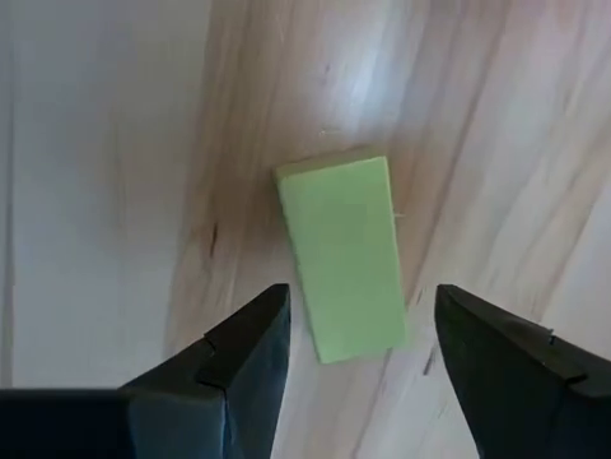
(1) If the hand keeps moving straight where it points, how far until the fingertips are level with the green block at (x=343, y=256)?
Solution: 0.8 centimetres.
